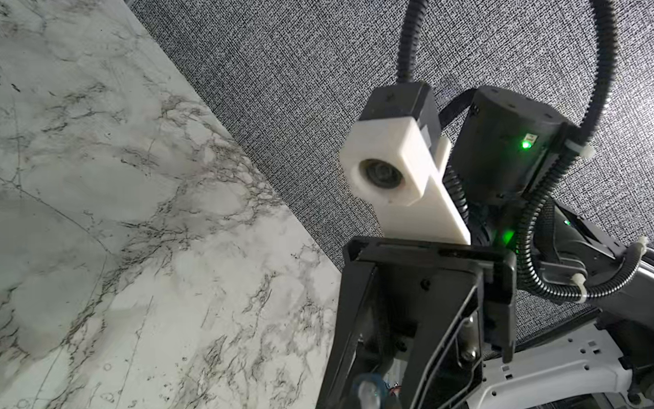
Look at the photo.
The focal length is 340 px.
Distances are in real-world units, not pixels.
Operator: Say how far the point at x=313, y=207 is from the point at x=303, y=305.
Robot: 23.8 centimeters
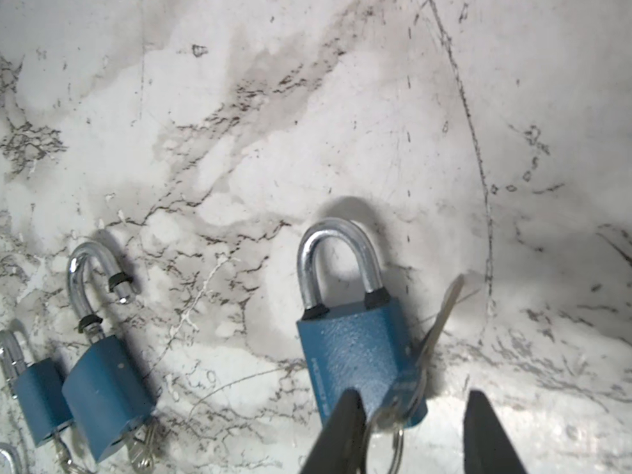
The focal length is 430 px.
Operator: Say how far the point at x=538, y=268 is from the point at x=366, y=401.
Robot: 6.4 centimeters
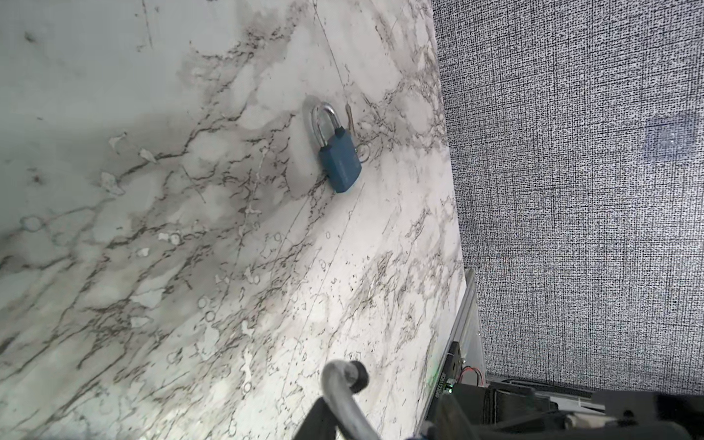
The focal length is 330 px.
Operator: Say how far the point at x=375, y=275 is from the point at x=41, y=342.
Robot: 24.0 centimeters
